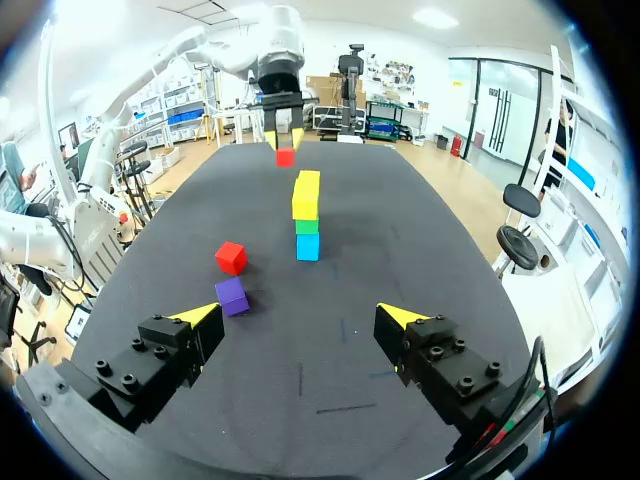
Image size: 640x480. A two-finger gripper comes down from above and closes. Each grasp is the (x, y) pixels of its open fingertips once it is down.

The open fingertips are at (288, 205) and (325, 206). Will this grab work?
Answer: Yes

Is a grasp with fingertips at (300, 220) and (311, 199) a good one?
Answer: No

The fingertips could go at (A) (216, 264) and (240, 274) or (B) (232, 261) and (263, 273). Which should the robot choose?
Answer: A

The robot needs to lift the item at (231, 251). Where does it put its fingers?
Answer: [[212, 257], [256, 269]]

